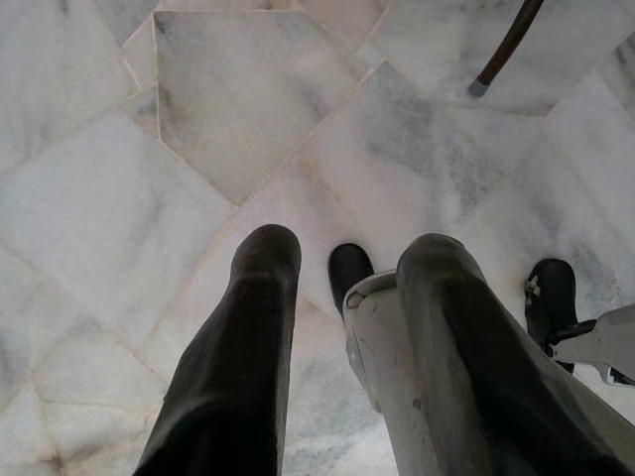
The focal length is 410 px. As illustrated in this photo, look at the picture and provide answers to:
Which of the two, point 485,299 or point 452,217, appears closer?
point 485,299

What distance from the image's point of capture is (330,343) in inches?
24.87

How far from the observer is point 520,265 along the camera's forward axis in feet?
2.077

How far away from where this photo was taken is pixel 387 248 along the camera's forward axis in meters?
0.635

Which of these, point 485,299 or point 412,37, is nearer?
point 485,299

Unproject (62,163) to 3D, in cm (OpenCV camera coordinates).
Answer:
(-41.0, -11.6, 64.7)

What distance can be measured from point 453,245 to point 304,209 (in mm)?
544

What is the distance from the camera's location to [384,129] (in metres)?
0.637

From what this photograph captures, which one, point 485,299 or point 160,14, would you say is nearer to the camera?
point 485,299

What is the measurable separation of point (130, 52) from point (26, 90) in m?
0.180

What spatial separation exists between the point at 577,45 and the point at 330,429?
72.0 cm

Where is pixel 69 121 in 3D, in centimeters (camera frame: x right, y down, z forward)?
(-39.8, -18.3, 64.7)

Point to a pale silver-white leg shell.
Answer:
(382, 347)

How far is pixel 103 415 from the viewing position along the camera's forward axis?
2.101ft

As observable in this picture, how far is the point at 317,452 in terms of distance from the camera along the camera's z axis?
630 millimetres

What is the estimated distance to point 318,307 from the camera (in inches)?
24.96

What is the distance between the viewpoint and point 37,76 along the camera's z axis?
2.132 feet

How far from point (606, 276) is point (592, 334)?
0.700ft
